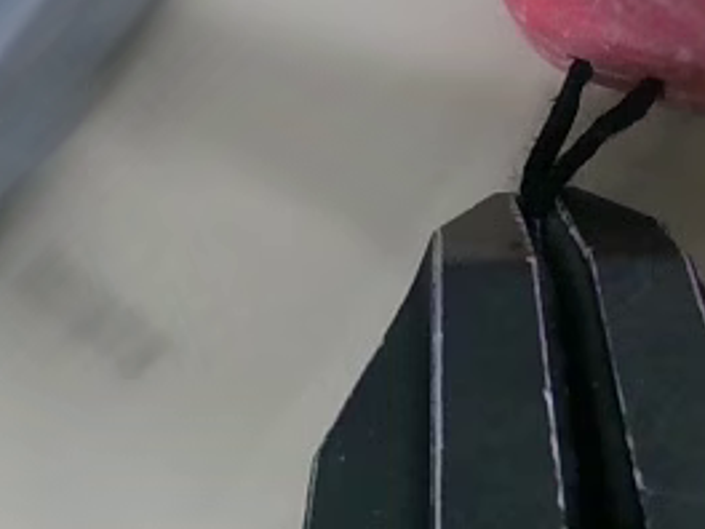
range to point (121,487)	0.12 m
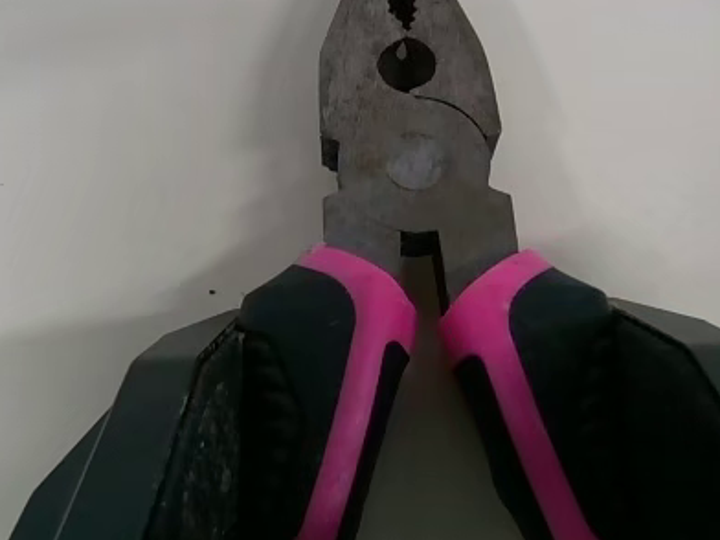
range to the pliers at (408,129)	0.11 m
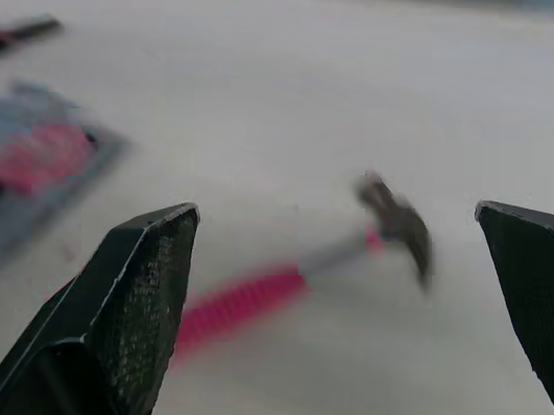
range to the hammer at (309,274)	0.21 m
